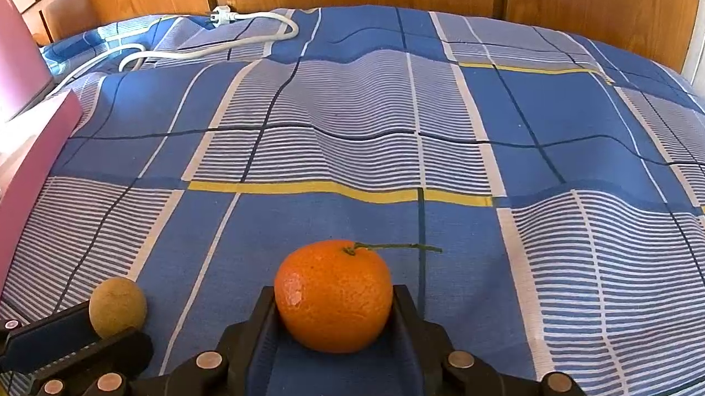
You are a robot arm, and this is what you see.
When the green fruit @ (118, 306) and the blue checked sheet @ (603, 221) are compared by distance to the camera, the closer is the green fruit.
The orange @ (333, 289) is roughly 3.7cm across.
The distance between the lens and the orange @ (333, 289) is 9.7cm.
